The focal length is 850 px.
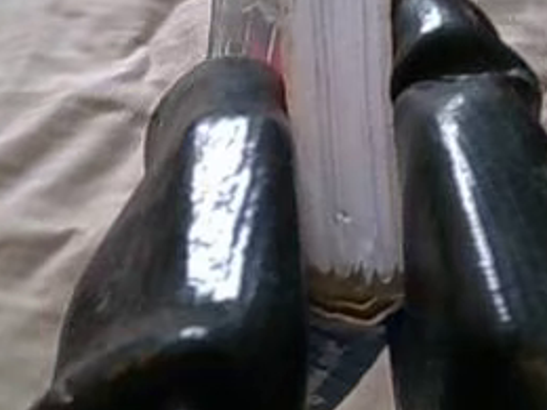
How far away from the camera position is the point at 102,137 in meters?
0.508

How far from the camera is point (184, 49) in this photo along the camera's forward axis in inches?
21.81

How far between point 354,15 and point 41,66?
510mm

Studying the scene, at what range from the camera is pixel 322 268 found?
0.069 m

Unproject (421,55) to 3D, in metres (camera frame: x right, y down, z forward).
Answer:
(0.014, -0.014, 0.077)

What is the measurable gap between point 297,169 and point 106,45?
51.6 cm

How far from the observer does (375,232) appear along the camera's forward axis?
2.73 inches

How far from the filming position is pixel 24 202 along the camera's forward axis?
479mm

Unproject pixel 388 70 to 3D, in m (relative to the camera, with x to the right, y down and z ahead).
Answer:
(0.010, -0.012, 0.074)

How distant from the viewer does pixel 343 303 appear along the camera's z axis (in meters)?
0.070

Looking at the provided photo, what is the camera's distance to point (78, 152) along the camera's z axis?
19.76 inches

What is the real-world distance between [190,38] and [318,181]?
0.507 meters

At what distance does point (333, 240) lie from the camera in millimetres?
69

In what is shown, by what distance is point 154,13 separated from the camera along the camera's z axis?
0.581 meters

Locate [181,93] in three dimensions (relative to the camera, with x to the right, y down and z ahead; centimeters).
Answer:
(-0.9, -1.0, 7.8)
